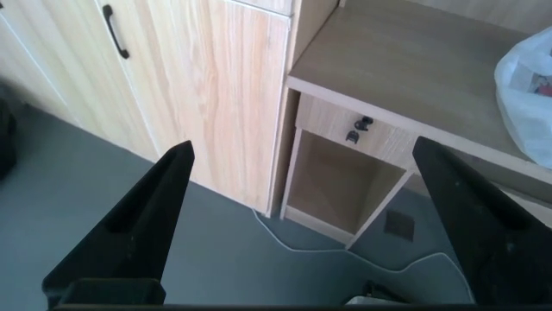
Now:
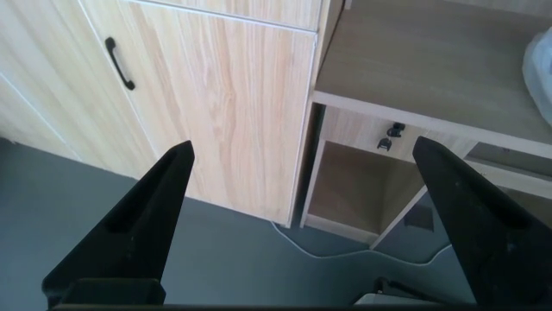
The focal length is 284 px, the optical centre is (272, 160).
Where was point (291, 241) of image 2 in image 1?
[270, 232]
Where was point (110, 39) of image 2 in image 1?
[108, 6]
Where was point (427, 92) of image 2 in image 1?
[398, 91]
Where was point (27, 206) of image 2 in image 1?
[26, 164]
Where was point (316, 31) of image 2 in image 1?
[289, 15]
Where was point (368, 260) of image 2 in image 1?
[342, 259]
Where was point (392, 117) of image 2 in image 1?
[362, 110]
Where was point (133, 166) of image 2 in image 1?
[127, 137]
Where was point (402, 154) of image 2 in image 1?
[371, 149]
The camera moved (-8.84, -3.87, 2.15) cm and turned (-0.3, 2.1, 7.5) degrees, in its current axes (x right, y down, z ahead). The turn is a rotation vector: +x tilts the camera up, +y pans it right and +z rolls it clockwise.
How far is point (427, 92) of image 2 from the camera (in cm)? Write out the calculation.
Same point in image 1: (398, 91)
Lens distortion: small
Without the rotation = (398, 91) rotated by (0.3, -2.1, -7.5) degrees = (376, 75)
Shift in x = 376 - 427 = -51 px
Pixels from centre = 376 - 272 = 104 px
Depth = (focal length * move right - pixels from centre * move ahead) / shift = (284 * (-8.84) - 104 * 2.15) / (-51) = (-2510.56 - 223.6) / (-51) = -2734.16 / (-51) = 53.6 cm
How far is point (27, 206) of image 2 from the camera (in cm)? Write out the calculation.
Same point in image 1: (26, 164)
Lens distortion: small
Without the rotation = (26, 164) rotated by (0.3, -2.1, -7.5) degrees = (10, 196)
Shift in x = 10 - 27 = -17 px
Pixels from centre = 10 - 272 = -262 px
Depth = (focal length * move right - pixels from centre * move ahead) / shift = (284 * (-8.84) - (-262) * 2.15) / (-17) = (-2510.56 - (-563.3)) / (-17) = -1947.26 / (-17) = 114.5 cm
